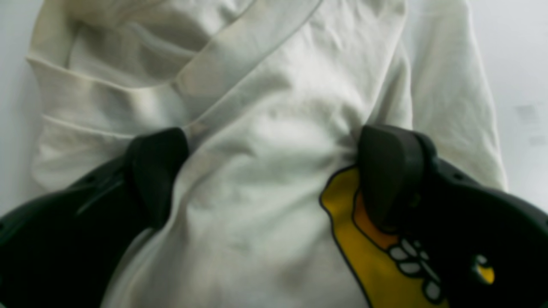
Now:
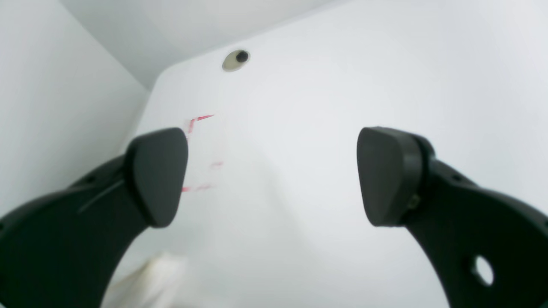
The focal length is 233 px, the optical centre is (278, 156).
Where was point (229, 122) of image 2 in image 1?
out of view
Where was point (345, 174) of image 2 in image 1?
out of view
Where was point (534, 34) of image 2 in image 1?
out of view
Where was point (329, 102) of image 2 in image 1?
out of view
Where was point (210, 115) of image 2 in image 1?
out of view
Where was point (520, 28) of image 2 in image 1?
out of view
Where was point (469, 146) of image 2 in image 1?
out of view
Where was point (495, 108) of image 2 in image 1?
out of view
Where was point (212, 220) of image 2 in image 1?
out of view
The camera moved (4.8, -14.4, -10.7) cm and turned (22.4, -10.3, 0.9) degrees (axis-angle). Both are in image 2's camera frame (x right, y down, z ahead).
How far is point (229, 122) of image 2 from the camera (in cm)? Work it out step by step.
In image 1: out of view, so can't triangulate
Estimated depth ≈ 39.2 cm
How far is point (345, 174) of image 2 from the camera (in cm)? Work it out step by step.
In image 1: out of view, so can't triangulate
Estimated depth ≈ 27.8 cm
